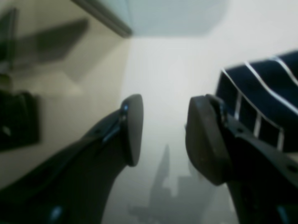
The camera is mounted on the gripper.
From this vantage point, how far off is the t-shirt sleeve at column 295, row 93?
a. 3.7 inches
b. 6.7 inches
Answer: b
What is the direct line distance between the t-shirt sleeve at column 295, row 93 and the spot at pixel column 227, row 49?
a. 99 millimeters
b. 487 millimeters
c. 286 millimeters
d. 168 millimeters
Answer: a
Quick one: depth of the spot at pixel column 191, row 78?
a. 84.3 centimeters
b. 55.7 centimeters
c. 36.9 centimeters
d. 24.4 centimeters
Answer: d
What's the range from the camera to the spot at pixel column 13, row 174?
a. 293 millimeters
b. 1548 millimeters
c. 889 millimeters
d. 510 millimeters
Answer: d
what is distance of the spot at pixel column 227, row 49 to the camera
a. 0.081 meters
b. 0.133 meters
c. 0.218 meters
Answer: c
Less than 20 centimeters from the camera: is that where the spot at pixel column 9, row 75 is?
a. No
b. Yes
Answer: a
